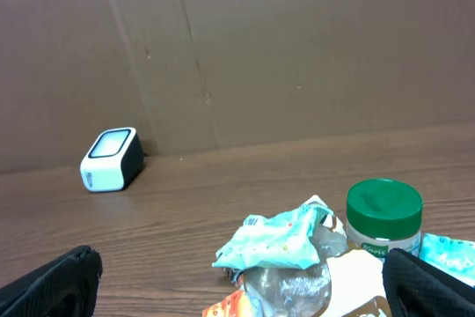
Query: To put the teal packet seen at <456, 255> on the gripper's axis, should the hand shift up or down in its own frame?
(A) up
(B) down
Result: (B)
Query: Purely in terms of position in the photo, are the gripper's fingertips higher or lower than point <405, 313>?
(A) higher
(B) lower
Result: (A)
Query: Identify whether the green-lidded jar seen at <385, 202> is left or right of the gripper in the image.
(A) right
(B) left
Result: (A)
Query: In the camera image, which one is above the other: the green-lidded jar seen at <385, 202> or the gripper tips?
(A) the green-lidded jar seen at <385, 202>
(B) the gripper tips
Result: (A)
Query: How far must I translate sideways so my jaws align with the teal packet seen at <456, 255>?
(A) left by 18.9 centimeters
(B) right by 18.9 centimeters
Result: (B)
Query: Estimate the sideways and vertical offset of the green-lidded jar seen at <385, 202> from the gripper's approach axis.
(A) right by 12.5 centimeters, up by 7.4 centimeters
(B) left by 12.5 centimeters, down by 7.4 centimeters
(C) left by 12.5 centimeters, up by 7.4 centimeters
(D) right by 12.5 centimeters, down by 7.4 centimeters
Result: (D)
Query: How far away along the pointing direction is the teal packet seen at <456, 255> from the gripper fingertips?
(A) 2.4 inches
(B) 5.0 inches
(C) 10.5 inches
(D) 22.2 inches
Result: (B)
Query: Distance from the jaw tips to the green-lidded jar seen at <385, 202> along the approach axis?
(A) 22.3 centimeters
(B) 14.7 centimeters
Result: (B)
